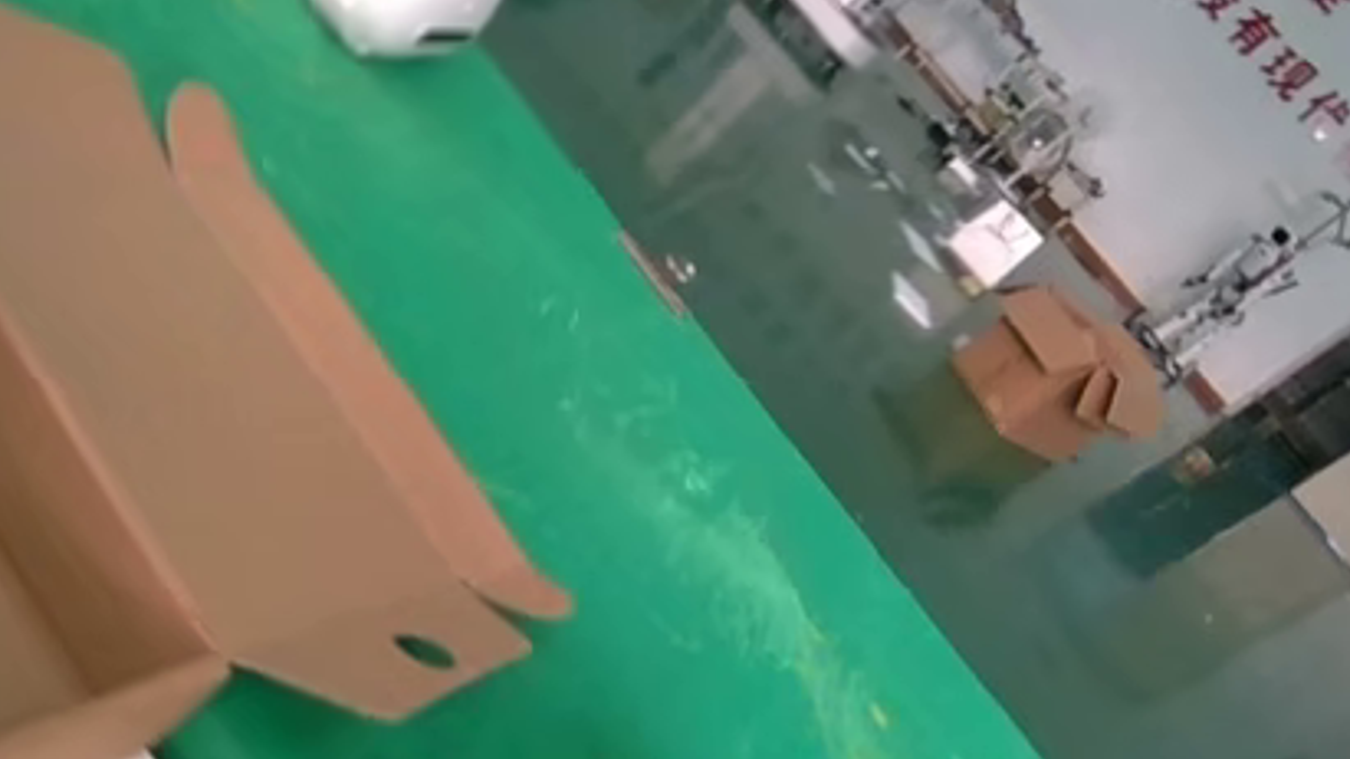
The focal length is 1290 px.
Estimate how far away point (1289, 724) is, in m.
4.328
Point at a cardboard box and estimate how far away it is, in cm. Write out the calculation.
Location: (1062, 379)
Opposite edges: (998, 319), (1115, 435)
Apparent span = √((1115 − 998)² + (435 − 319)²) = 165 px
True span ≈ 49.0 cm
Distance from the camera = focal length × true span ÷ apparent span = 1290 × 49.0 ÷ 165 = 383.1 cm
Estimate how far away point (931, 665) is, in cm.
82.5
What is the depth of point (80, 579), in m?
0.401
